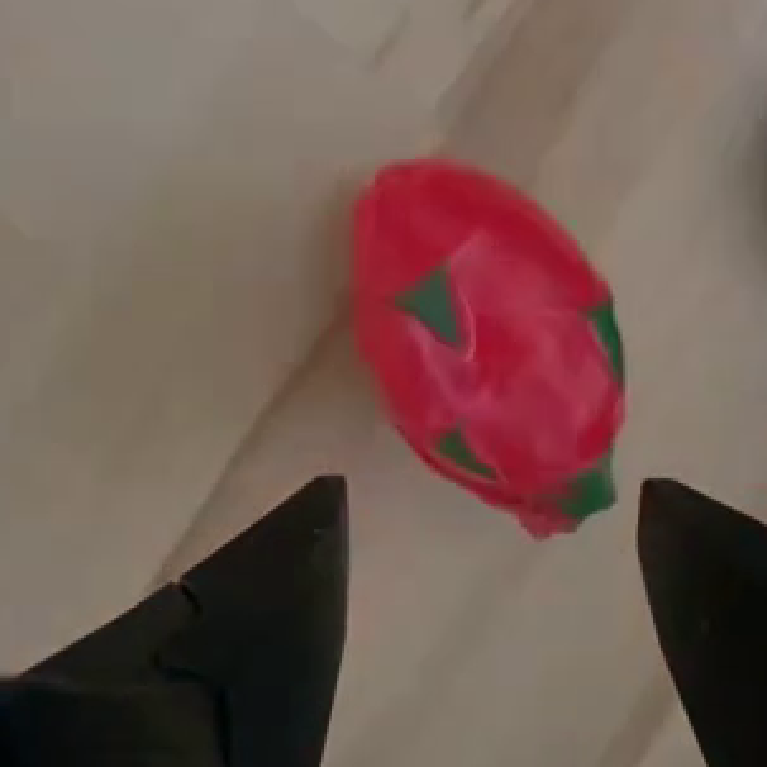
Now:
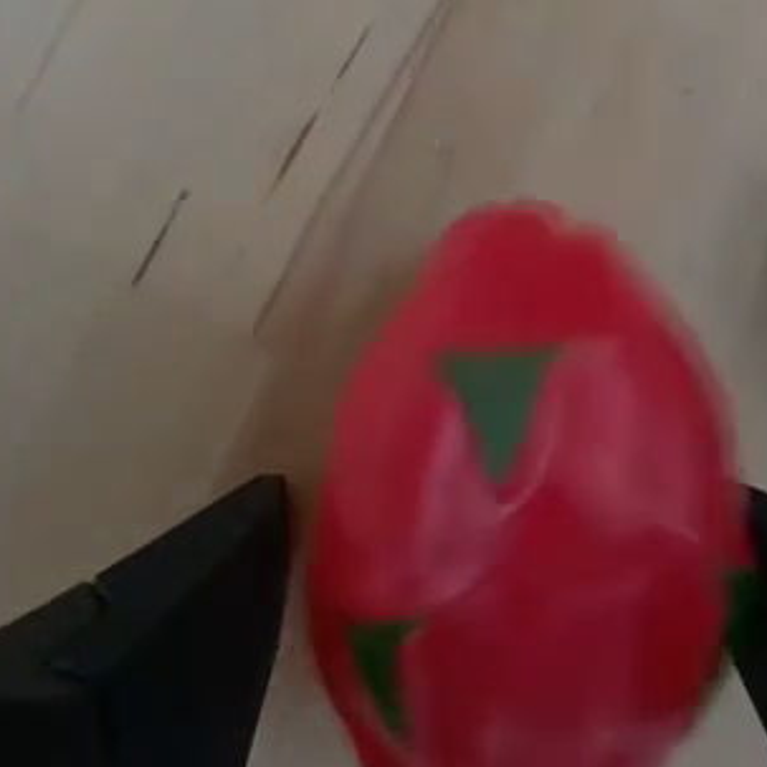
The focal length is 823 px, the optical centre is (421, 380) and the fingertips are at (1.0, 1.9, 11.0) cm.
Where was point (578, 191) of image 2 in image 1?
[633, 75]
